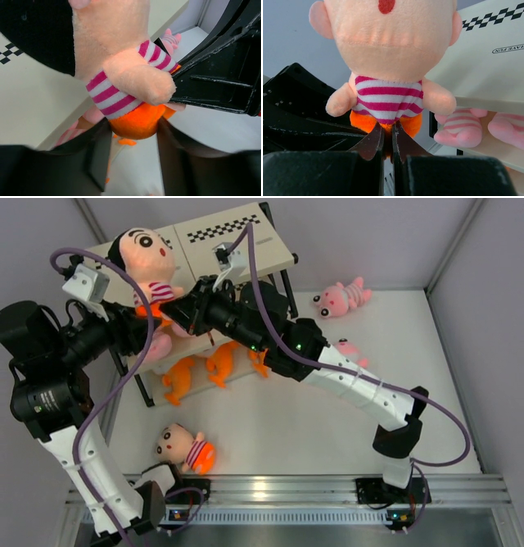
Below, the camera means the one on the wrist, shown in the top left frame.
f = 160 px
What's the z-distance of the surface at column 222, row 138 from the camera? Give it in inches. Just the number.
24.9
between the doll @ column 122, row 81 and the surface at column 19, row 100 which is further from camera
surface at column 19, row 100
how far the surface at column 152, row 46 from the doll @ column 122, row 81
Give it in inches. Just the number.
1.5
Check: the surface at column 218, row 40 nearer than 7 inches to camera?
yep
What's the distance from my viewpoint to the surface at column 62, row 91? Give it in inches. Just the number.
9.0
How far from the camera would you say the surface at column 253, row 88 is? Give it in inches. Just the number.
4.9
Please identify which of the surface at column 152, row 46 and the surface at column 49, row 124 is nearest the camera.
surface at column 152, row 46
